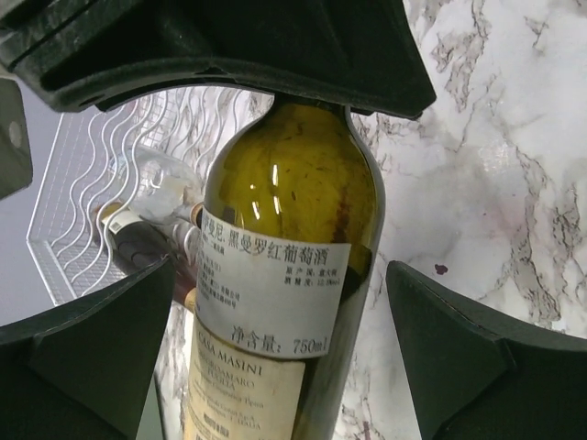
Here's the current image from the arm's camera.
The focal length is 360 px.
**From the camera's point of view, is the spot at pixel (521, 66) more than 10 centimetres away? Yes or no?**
yes

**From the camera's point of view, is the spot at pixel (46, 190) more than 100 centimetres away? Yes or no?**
no

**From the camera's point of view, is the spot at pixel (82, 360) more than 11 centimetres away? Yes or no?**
no

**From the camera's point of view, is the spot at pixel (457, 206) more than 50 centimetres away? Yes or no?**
no

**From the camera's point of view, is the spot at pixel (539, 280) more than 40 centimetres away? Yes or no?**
no

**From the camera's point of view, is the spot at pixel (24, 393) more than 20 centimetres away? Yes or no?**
no

